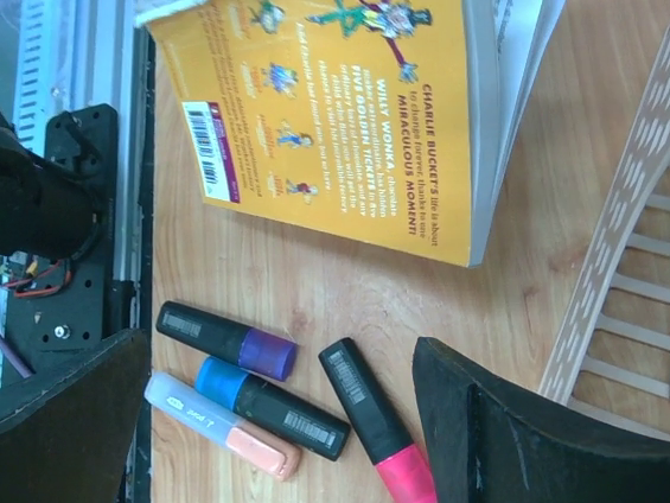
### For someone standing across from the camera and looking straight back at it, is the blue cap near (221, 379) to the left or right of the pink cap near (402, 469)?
right

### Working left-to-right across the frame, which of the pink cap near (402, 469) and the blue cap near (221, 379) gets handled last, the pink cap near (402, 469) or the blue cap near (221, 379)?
the pink cap

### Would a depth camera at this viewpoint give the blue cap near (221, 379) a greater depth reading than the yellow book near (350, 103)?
yes

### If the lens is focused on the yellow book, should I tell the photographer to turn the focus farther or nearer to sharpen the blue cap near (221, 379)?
farther

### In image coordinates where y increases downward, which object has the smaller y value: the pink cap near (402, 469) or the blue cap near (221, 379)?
the blue cap

